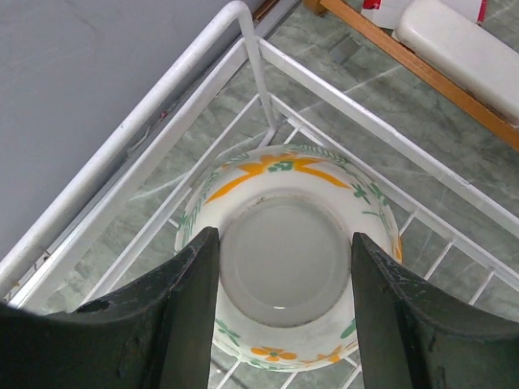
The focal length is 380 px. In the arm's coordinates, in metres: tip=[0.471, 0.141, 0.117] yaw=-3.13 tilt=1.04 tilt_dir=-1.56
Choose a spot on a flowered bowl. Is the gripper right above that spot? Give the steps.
Flowered bowl: at (287, 207)
Where the gripper would land: (296, 243)
Offset right in the image ~ -0.003 m
Offset up in the image ~ 0.013 m
Image right, in the arm's axes = (cos(yaw), sin(yaw)) = (cos(-3.13), sin(-3.13)) = (-1.000, -0.012)
Image up, in the arm's axes = (-sin(yaw), cos(yaw)) = (0.012, -1.000)
Move = offset right * image right + offset up * image up = -0.003 * (-1.000, -0.012) + 0.013 * (0.012, -1.000) = (0.003, -0.013) m
New position = tip + move = (0.471, 0.141) + (0.003, -0.013) = (0.474, 0.128) m
Distance to move = sqrt(0.003**2 + (-0.013)**2) = 0.013 m
Lined up (within 0.02 m)? 0.013 < 0.02, so yes
